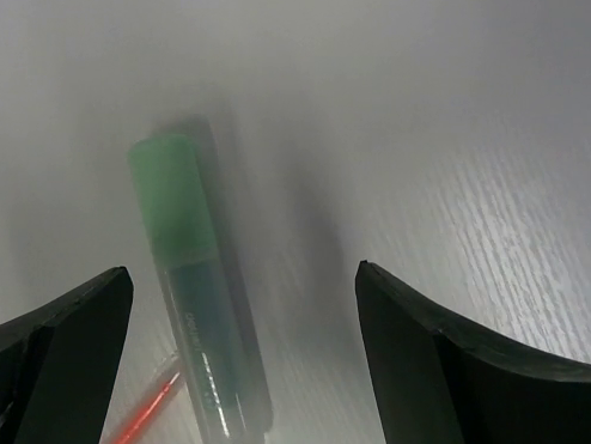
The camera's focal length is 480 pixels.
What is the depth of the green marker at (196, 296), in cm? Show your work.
Physical span: about 2.2 cm
Edges: (167, 304), (227, 289)
Span in pixels = sqrt((227 - 167)^2 + (304 - 289)^2) = 62 px
Depth = focal length * physical span / span in pixels = 480 * 2.2 / 62 = 17.0 cm
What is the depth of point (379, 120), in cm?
16.4
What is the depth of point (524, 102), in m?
0.155
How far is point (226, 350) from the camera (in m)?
0.168
